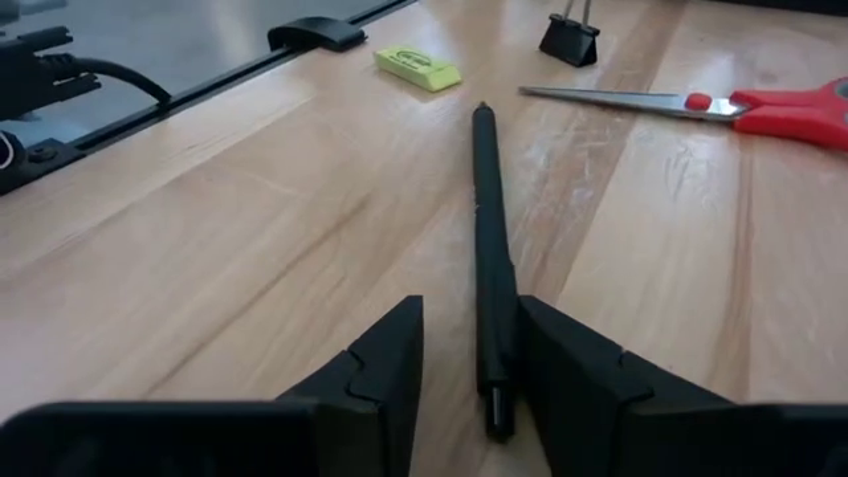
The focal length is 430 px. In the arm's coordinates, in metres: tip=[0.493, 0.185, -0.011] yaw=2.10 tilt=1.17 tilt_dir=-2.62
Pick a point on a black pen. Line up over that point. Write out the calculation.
Black pen: pixel (489, 280)
Where the gripper would land: (464, 325)
Gap right in the image ≈ 0.006 m
Gap up in the image ≈ 0.009 m
Image right, in the arm's axes = (cos(yaw), sin(yaw)) = (cos(2.10), sin(2.10)) = (-0.505, 0.863)
Image up, in the arm's axes = (-sin(yaw), cos(yaw)) = (-0.863, -0.505)
Move = gap right * image right + gap up * image up = 0.006 * (-0.505, 0.863) + 0.009 * (-0.863, -0.505) = (-0.011, 0.001) m
Goal = tip + move = (0.493, 0.185) + (-0.011, 0.001) = (0.482, 0.186) m
Distance to move = sqrt((-0.011)^2 + 0.001^2) = 0.011 m
Lined up already (within 0.02 m)? 0.011 < 0.02, so yes
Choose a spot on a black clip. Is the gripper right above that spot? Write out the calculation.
Black clip: pixel (570, 39)
Where the gripper would land: (464, 325)
Gap right in the image ≈ 0.070 m
Gap up in the image ≈ 0.183 m
Image right, in the arm's axes = (cos(yaw), sin(yaw)) = (cos(2.10), sin(2.10)) = (-0.505, 0.863)
Image up, in the arm's axes = (-sin(yaw), cos(yaw)) = (-0.863, -0.505)
Move = gap right * image right + gap up * image up = 0.070 * (-0.505, 0.863) + 0.183 * (-0.863, -0.505) = (-0.193, -0.032) m
Goal = tip + move = (0.493, 0.185) + (-0.193, -0.032) = (0.300, 0.153) m
Distance to move = sqrt((-0.193)^2 + (-0.032)^2) = 0.196 m
Lined up (within 0.02 m)? 0.196 >= 0.02, so no
